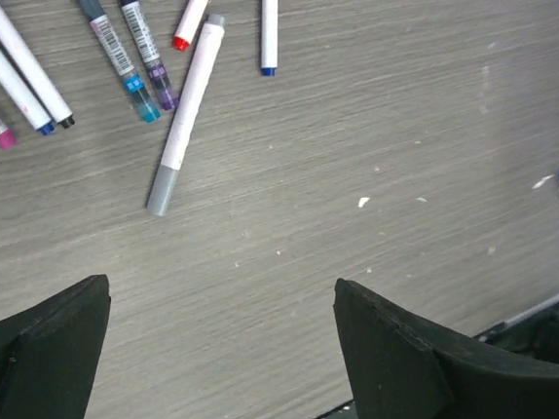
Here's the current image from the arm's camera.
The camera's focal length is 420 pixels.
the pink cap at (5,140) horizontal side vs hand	Left
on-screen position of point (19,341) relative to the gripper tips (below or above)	Below
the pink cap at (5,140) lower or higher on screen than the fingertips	Higher
